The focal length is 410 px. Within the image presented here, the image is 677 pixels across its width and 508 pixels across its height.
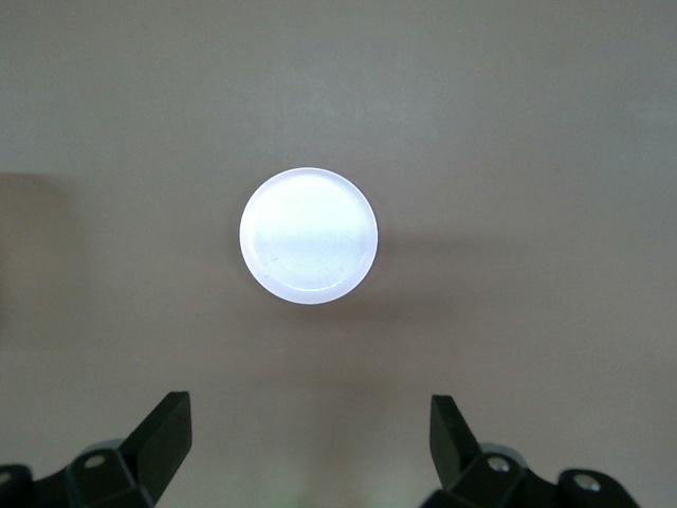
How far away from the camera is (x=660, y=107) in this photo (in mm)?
526

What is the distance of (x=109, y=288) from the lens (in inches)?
22.88

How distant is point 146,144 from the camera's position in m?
0.542

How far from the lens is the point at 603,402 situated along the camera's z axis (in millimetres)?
606

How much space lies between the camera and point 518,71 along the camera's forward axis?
1.704 ft

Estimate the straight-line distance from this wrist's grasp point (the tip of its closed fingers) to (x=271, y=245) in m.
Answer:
0.414

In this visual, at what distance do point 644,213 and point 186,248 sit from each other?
2.070 ft

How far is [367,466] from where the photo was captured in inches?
24.84

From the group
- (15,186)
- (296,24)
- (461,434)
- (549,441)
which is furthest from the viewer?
(549,441)

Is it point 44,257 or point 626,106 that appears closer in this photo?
point 626,106

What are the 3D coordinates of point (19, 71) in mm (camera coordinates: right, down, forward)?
(-416, -238, 526)

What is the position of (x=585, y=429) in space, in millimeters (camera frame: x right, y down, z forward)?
(371, 263, 615)

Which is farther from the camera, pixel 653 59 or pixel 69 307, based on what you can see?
pixel 69 307

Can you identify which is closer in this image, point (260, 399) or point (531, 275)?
point (531, 275)

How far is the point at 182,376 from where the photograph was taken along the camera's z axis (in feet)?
1.989

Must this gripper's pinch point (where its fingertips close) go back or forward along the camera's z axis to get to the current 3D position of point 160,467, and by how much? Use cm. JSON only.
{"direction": "back", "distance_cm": 3.9}

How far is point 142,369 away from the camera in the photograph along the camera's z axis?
1.985 ft

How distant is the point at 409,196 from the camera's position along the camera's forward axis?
55.2 cm

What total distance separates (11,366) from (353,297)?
20.59 inches

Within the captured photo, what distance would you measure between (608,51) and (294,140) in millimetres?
415

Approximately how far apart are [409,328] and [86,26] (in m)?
0.583

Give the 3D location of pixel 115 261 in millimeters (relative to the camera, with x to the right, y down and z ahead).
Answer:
(-318, 9, 574)

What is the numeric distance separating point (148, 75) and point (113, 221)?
0.658 feet

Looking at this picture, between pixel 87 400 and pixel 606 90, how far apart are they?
852 mm

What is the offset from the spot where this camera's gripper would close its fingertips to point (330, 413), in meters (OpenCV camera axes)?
(-0.005, 0.177, 0.451)

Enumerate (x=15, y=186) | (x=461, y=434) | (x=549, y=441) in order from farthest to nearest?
(x=549, y=441)
(x=15, y=186)
(x=461, y=434)

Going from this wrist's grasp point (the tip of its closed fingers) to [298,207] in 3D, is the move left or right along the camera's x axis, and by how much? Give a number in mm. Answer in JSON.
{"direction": "left", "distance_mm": 46}
